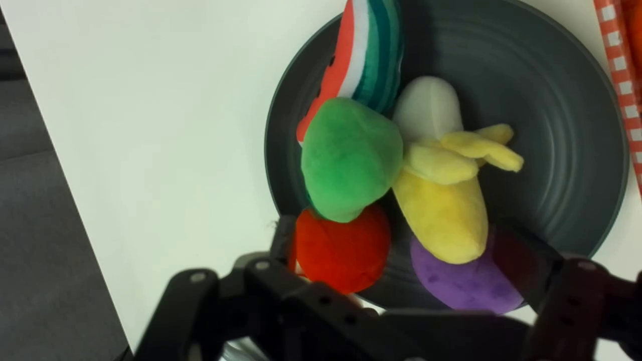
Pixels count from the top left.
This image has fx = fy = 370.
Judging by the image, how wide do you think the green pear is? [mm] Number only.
59
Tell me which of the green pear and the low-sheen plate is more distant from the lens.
low-sheen plate
